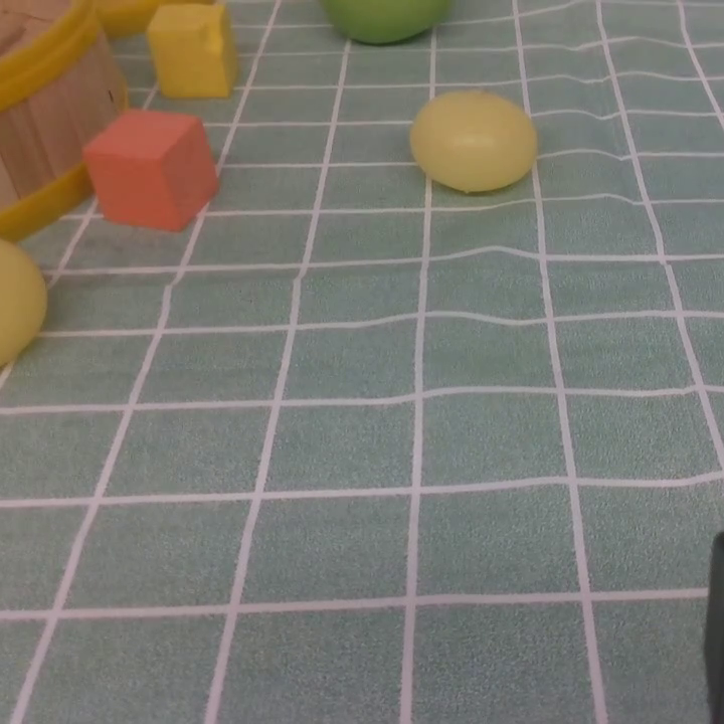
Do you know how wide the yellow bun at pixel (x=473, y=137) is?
The breadth of the yellow bun at pixel (x=473, y=137) is about 5.6 centimetres.
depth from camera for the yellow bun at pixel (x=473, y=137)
Measured from the camera, the yellow bun at pixel (x=473, y=137) is 40.0 centimetres away.
